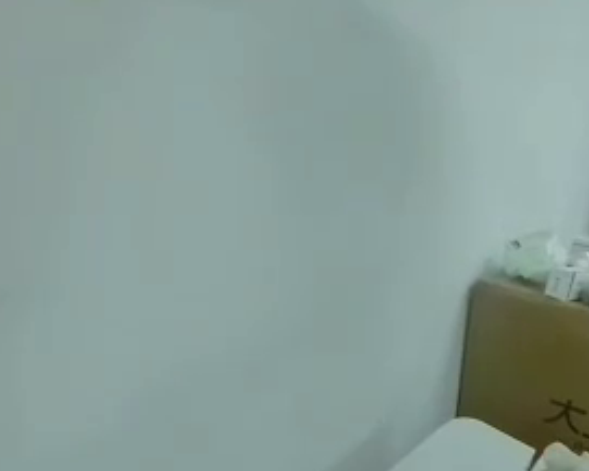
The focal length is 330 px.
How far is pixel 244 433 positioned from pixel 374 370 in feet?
0.74

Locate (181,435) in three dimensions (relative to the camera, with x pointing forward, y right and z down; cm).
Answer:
(30.5, -12.6, 18.1)

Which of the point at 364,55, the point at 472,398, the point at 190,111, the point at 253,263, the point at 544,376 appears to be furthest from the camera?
the point at 472,398

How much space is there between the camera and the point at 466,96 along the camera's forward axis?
1.819ft

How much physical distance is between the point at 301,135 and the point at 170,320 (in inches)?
8.60

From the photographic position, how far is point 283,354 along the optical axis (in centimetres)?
37.8

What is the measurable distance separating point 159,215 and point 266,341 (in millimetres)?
165

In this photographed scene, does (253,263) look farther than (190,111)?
Yes

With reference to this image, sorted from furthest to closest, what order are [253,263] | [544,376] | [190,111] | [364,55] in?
[544,376], [364,55], [253,263], [190,111]

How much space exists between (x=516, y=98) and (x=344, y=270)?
64.8 centimetres

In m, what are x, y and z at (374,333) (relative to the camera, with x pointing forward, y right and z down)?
(0.470, 0.113, 0.142)

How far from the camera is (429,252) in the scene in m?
0.54

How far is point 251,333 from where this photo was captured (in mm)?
355

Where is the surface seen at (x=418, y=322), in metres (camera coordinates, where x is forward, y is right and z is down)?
(0.536, 0.208, 0.146)

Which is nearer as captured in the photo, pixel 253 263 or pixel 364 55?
pixel 253 263

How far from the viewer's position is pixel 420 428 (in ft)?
1.85

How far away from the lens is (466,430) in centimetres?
36.5

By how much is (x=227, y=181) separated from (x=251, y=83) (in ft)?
0.30

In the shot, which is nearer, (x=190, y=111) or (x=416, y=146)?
(x=190, y=111)

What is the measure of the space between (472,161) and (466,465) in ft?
1.81

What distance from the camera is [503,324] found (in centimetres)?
55.8

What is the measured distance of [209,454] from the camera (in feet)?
1.05

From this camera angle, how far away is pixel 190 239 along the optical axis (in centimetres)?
31.9
